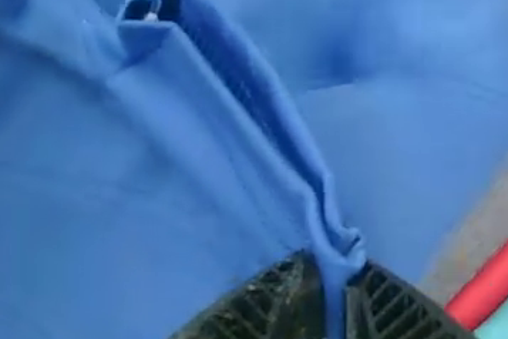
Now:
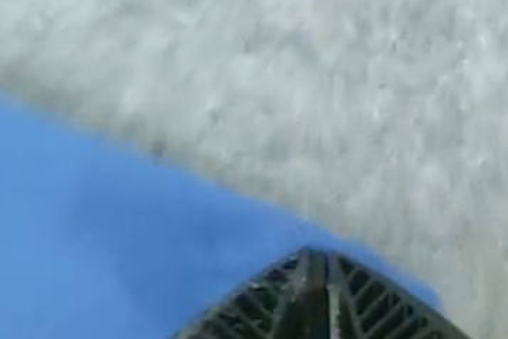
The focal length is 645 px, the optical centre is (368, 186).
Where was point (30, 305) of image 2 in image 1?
[279, 3]
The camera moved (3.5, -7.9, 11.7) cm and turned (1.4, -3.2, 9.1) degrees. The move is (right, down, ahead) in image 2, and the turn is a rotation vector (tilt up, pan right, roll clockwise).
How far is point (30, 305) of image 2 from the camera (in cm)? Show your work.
In image 1: (279, 3)
Lens distortion: small
With the camera's turn undone = (279, 3) rotated by (-1.4, 3.2, -9.1) degrees = (290, 34)
Shift in y = 34 - 305 = -271 px
Pixels from centre = 34 - 186 = -152 px
Depth = (focal length × move down - pixels from centre × move ahead) / shift = (645 × (-7.9) - (-152) × 11.7) / (-271) = (-5095.5 - (-1778.4)) / (-271) = -3317.1 / (-271) = 12.2 cm
